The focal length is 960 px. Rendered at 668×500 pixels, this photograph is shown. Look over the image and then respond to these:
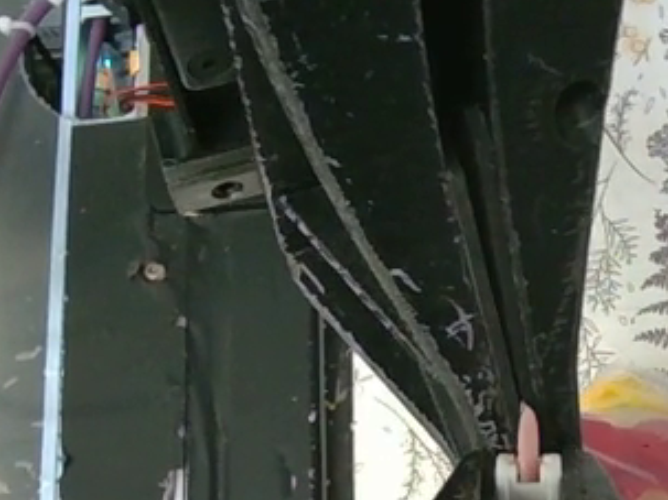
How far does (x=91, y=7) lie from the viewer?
1.804 feet

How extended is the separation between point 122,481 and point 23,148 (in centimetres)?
18.0

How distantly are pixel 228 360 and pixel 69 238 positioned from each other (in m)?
0.102

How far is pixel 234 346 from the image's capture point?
0.471 metres

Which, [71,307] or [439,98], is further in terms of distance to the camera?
[71,307]

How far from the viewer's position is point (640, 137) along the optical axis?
461mm

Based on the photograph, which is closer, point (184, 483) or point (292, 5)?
point (292, 5)

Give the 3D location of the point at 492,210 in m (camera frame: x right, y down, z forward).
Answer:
(0.023, -0.006, 0.136)

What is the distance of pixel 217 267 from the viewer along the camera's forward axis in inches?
19.11

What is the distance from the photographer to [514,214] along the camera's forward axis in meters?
0.135

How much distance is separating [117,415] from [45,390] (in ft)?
0.126

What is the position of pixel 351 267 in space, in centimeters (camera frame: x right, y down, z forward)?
(0.4, 0.3, 16.7)

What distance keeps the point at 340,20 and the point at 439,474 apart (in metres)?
0.345

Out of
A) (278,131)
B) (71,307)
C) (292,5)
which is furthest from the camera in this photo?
(71,307)

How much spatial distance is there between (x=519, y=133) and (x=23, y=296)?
41.1cm

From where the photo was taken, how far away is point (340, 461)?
0.445 meters

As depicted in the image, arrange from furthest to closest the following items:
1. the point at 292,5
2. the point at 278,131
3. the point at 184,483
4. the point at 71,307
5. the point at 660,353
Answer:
the point at 71,307
the point at 184,483
the point at 660,353
the point at 278,131
the point at 292,5

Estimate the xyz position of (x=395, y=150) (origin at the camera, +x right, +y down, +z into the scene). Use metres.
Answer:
(0.009, -0.013, 0.128)

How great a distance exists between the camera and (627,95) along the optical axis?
470mm

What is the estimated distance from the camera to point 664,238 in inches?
17.43

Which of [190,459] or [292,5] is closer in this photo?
[292,5]

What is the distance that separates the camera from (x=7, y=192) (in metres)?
0.523

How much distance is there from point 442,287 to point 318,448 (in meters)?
0.324
